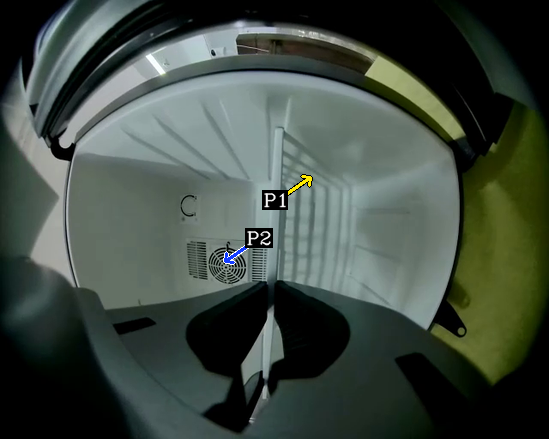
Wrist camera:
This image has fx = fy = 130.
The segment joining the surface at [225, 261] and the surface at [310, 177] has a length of 22.9 cm.
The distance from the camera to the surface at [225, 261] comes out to 24.8 cm.
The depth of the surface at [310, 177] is 19.9 cm.
